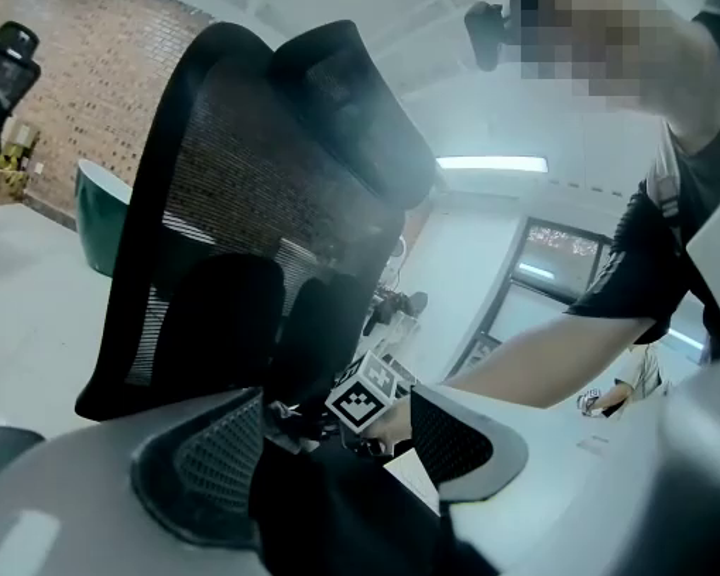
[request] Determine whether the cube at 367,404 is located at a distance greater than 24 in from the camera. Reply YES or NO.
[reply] NO
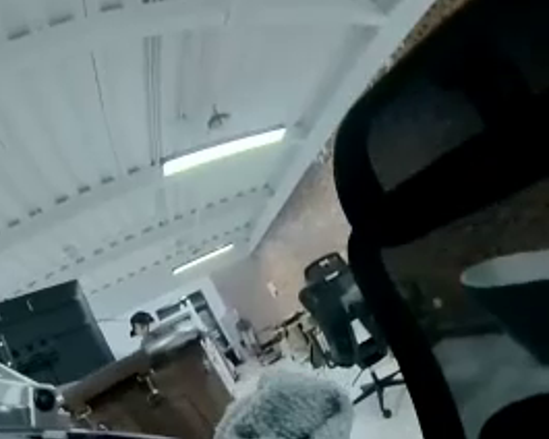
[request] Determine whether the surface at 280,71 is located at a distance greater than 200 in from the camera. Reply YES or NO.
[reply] NO
